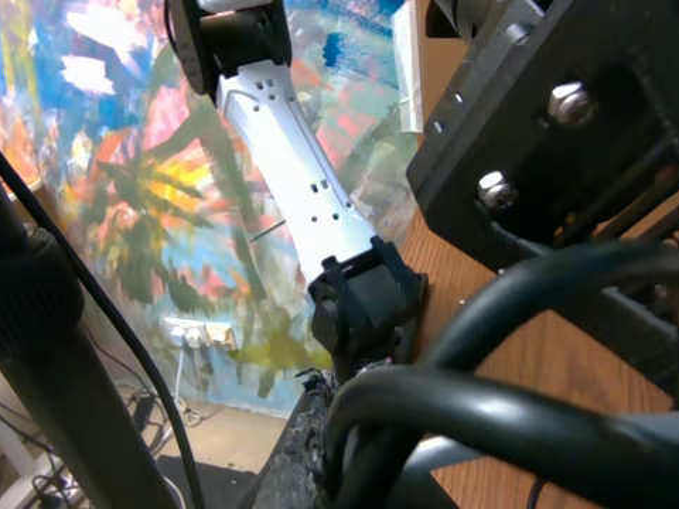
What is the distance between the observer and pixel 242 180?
43.33 inches

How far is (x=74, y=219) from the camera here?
1.35 meters

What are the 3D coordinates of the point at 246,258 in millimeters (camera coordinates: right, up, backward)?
(-246, -9, -1218)

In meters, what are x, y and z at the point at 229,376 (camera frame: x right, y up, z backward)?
(-0.358, -0.400, -1.498)

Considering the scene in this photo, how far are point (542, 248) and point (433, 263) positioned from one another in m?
0.58

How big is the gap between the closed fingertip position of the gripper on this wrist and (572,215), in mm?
66

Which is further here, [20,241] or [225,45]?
[225,45]

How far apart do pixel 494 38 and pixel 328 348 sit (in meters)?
0.32

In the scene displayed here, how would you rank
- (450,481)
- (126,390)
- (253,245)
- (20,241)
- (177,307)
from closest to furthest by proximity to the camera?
(20,241), (450,481), (253,245), (177,307), (126,390)

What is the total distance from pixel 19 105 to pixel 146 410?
3.382 ft

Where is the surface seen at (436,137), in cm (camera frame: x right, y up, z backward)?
(2.3, 2.8, -11.0)

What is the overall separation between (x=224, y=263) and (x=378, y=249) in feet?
3.05

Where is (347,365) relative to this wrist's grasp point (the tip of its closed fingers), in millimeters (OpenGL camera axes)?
(8, -63, -308)

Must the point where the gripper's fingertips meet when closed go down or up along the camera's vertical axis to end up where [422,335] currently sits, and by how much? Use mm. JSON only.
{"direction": "down", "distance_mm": 61}

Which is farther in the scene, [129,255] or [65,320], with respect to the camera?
[129,255]

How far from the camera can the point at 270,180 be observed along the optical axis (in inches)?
15.52

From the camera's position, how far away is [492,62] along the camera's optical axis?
95 millimetres

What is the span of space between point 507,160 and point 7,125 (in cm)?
153.4

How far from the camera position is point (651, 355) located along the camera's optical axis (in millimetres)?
81

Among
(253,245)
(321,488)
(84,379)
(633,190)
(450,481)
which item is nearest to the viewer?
(321,488)

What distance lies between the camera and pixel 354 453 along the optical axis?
64 millimetres

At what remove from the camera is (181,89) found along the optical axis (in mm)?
1028

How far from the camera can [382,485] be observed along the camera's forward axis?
6.1 cm

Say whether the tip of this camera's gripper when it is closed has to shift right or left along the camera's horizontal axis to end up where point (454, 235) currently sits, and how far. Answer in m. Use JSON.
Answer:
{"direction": "right", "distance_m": 0.028}

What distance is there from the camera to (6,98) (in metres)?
1.20

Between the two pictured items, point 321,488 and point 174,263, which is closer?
point 321,488

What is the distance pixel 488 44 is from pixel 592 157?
33 millimetres
